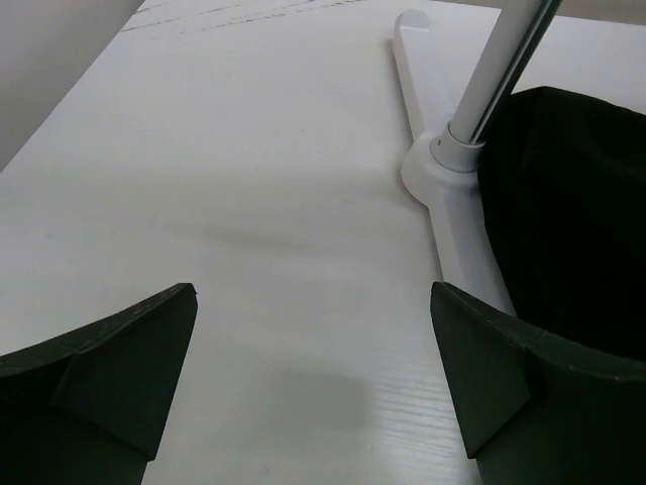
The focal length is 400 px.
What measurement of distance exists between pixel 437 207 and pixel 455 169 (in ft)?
0.09

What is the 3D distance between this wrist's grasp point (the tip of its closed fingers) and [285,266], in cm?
9.6

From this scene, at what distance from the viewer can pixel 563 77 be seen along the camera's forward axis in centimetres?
36.9

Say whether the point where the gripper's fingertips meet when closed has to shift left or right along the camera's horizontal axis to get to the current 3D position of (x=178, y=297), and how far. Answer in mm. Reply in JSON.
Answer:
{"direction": "left", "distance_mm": 45}

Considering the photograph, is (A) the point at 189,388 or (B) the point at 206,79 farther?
(B) the point at 206,79

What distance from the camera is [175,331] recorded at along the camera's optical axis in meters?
0.13

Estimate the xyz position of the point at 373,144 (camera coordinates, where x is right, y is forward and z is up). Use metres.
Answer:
(0.037, 0.307, 0.077)

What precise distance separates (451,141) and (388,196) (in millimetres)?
55

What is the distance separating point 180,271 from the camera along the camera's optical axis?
24.0 cm

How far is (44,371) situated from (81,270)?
19.3cm

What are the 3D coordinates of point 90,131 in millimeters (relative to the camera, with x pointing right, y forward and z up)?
(-182, 306, 87)

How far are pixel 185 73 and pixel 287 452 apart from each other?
317 mm

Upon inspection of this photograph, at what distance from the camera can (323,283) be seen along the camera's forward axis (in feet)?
0.78

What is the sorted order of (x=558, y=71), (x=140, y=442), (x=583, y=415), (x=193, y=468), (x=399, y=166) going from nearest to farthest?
(x=583, y=415)
(x=140, y=442)
(x=193, y=468)
(x=399, y=166)
(x=558, y=71)

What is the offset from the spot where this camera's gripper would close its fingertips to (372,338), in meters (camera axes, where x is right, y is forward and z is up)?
(0.032, 0.070, -0.036)

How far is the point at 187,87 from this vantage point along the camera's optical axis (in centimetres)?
33.9

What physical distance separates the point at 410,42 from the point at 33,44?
0.32 metres

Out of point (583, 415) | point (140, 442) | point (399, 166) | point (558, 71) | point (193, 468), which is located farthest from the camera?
point (558, 71)

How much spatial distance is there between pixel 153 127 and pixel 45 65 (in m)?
0.12

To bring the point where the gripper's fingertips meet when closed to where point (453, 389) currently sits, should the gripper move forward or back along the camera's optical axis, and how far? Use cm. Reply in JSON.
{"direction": "back", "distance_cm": 2.4}

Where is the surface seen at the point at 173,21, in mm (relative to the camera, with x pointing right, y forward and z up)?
(-154, 398, 225)

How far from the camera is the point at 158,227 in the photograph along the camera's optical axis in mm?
257

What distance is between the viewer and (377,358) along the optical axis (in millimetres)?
214

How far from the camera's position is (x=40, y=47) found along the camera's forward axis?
33.3cm

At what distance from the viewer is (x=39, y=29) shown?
331 mm

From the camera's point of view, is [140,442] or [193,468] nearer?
[140,442]

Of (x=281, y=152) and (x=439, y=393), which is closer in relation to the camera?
(x=439, y=393)
